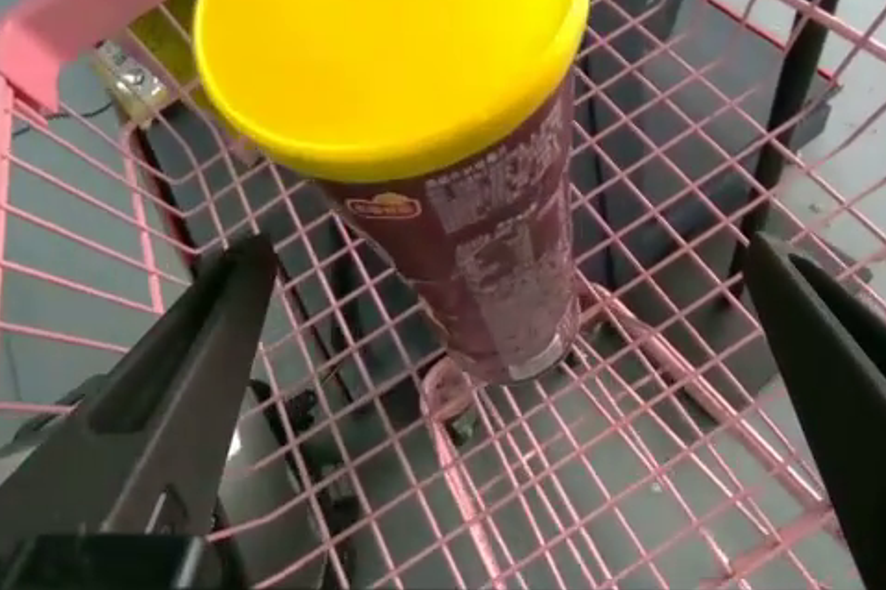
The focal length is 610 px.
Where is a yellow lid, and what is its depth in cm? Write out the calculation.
Location: (385, 50)
Edge pixels: (198, 62), (570, 62)
Span in the image = 570 - 198 = 372 px
Physical span ≈ 6.9 cm
Depth = focal length · physical span / span in the image = 610 · 6.9 / 372 = 11.3 cm
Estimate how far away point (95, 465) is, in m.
0.075
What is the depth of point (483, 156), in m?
0.115
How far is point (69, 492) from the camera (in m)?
0.072
